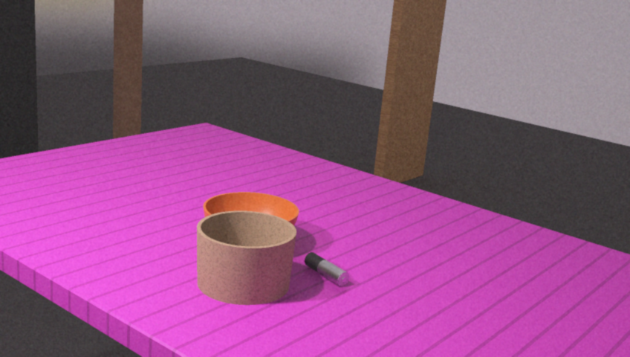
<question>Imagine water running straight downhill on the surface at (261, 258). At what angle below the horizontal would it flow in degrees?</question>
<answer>88</answer>
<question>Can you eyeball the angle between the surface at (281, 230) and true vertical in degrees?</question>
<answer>2</answer>
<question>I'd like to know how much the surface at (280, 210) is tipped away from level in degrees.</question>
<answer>70</answer>
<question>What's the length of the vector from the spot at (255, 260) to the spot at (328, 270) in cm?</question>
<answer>12.1</answer>
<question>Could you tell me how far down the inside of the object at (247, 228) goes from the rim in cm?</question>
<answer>6.5</answer>
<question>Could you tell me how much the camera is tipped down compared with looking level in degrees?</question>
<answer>18</answer>
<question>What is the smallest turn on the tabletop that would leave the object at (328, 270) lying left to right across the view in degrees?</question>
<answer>52</answer>
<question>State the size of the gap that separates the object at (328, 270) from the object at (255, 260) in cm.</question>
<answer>3.8</answer>
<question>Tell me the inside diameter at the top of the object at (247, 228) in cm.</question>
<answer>10.4</answer>
